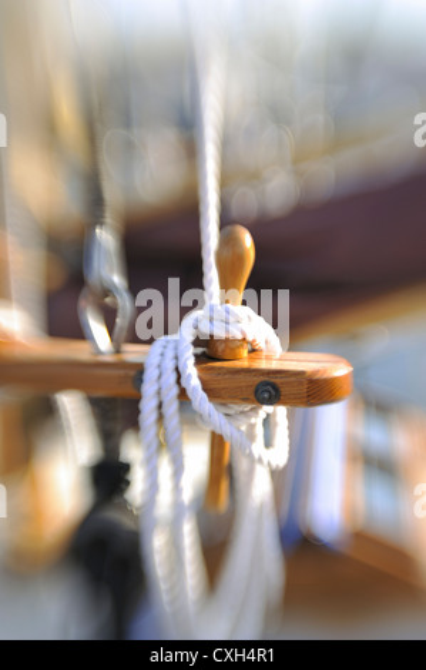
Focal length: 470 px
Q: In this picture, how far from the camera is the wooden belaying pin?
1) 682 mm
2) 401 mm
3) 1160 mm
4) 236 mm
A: 2
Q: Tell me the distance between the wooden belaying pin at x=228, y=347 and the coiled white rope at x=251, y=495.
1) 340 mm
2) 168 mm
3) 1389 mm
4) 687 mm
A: 2
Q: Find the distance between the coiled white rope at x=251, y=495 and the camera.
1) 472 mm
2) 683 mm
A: 1
